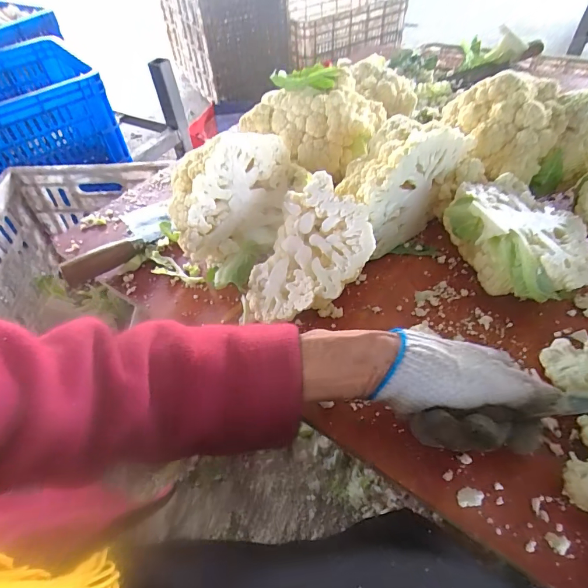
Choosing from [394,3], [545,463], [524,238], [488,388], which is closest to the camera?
[488,388]

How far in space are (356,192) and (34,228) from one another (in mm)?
736

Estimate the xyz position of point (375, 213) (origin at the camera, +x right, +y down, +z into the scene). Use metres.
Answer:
(0.085, -0.083, 0.413)

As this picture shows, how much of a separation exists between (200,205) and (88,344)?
20.6 cm

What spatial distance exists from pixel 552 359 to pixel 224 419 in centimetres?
28.7

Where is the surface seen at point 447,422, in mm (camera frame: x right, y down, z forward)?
(111, 93, 289)

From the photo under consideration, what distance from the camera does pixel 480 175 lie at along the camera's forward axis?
0.45 metres

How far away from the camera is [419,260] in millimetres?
469

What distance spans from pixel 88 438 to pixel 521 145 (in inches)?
20.49

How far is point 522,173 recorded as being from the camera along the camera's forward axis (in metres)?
0.47

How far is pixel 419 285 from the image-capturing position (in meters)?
0.44

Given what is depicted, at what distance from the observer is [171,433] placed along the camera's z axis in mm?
289

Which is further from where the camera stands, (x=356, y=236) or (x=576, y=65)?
(x=576, y=65)

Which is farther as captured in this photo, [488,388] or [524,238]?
[524,238]

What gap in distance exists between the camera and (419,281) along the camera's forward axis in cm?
44.7

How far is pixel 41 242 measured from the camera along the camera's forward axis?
84.8 cm

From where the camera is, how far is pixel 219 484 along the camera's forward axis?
2.194ft

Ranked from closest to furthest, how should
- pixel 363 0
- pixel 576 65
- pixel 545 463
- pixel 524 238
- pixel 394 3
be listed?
pixel 545 463
pixel 524 238
pixel 576 65
pixel 394 3
pixel 363 0

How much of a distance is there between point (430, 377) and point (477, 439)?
0.06 m

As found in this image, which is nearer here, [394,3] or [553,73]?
[553,73]

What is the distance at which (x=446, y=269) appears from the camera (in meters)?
0.46

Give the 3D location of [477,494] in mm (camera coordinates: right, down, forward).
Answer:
(139, 152, 302)

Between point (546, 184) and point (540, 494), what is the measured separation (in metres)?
0.35
